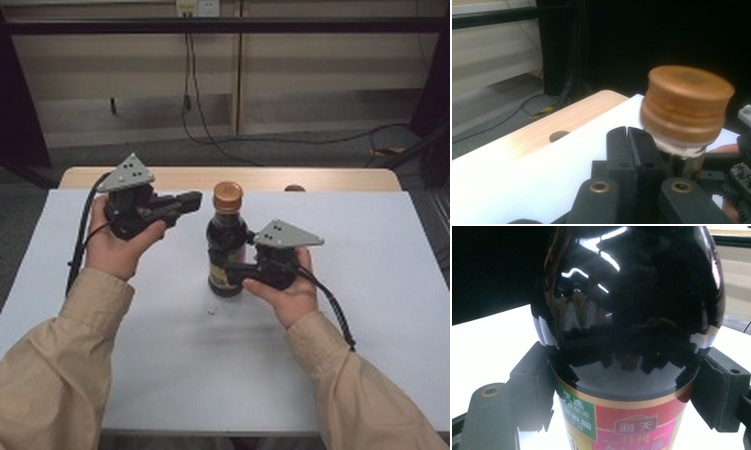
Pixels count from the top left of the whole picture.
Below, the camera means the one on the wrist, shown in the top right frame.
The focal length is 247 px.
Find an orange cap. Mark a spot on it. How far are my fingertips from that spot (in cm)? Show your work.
Where the fingertips would meet: at (623, 148), depth: about 11.4 cm
Orange cap: at (687, 103), depth: about 10.5 cm
Ahead = object depth - fingertip depth = 10.5 - 11.4 = -0.9 cm
Right of the fingertips: about 2.7 cm
Down from the fingertips: about -2.0 cm
Distance = sqrt(ahead^2 + right^2 + down^2) = sqrt((-0.9)^2 + 2.7^2 + (-2.0)^2) = 3.5 cm
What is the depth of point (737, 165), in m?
0.20
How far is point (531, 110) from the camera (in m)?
1.76
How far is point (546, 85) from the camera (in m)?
1.77
